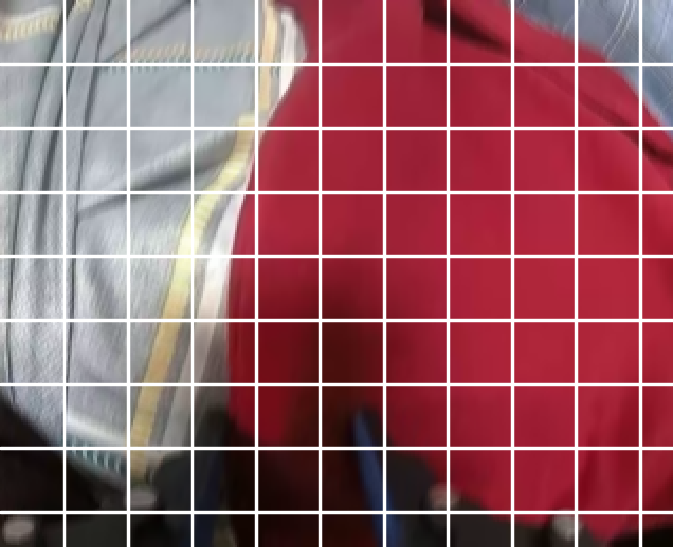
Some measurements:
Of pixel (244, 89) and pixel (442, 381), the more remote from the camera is pixel (244, 89).
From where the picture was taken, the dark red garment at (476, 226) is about sixteen centimetres away.
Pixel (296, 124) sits fifteen centimetres from the camera.
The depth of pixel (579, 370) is sixteen centimetres.
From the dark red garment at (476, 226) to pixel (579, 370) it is eight centimetres.
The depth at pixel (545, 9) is forty-three centimetres.
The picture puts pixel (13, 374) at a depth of ten centimetres.
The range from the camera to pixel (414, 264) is fourteen centimetres.
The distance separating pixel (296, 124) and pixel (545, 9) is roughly fifty centimetres.
